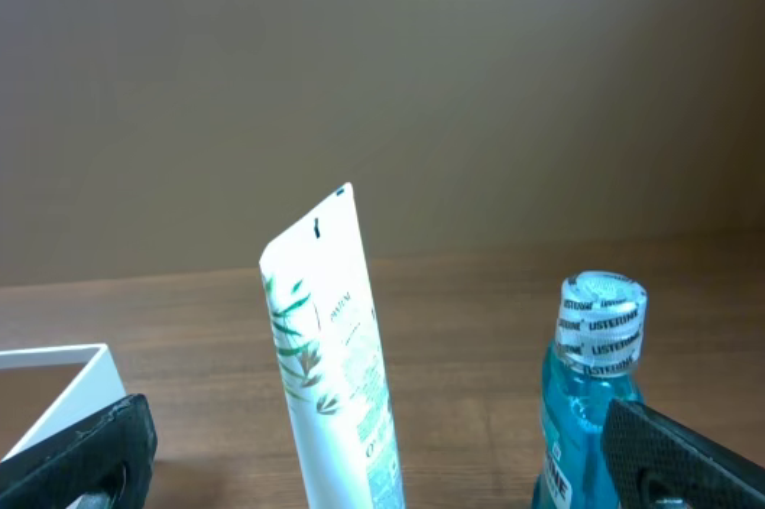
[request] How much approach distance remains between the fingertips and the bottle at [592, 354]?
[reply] About 6.8 centimeters, forward only.
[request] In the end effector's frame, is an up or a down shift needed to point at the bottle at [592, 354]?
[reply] You'd move down.
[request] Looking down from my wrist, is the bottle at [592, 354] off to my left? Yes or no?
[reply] no
